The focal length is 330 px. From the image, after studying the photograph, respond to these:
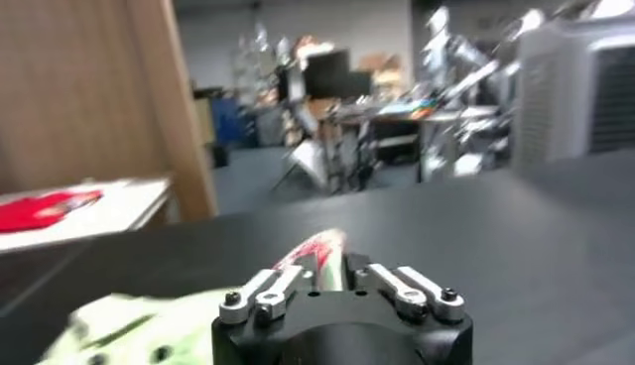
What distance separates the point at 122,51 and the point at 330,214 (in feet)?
3.792

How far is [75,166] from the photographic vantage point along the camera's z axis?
4.115ft

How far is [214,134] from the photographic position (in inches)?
293.59

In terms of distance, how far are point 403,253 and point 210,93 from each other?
25.440ft

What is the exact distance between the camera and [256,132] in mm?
6733

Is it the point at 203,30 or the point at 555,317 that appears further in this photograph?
the point at 203,30

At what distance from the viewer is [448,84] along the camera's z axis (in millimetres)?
2764

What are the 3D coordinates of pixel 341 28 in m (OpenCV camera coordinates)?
(0.541, -3.536, 7.395)

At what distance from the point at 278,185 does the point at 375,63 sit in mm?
4498

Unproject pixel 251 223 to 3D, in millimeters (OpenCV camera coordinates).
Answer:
(-117, 70, 576)

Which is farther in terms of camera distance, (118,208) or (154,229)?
(118,208)

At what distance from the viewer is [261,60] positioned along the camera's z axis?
24.354 ft

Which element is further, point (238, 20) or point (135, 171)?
point (238, 20)

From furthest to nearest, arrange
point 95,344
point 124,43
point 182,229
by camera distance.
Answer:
1. point 124,43
2. point 182,229
3. point 95,344

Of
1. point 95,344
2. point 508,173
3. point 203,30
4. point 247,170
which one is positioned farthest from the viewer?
point 203,30

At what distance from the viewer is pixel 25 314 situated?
1.258 feet

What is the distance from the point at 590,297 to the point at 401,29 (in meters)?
8.309

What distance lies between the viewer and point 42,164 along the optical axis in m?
1.205

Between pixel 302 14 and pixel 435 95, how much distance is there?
18.377ft

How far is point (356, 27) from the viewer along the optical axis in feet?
24.376

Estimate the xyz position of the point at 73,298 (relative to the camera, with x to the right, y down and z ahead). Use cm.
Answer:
(-30.9, 14.4, 40.8)

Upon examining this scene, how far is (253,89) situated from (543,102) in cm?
699.6

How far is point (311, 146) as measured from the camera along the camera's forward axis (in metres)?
3.597
